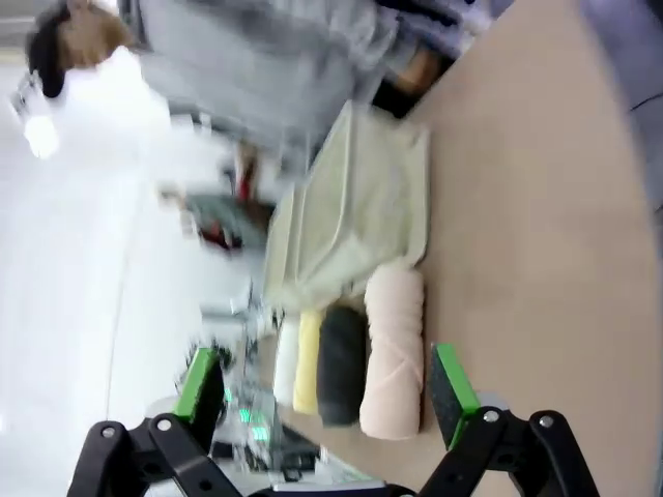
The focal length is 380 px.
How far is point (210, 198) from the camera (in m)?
2.44
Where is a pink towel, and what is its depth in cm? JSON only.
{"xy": [394, 357], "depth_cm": 44.0}
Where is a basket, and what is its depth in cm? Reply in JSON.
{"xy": [357, 217], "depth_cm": 48.1}
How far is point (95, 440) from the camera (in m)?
0.08
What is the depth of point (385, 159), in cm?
51.7
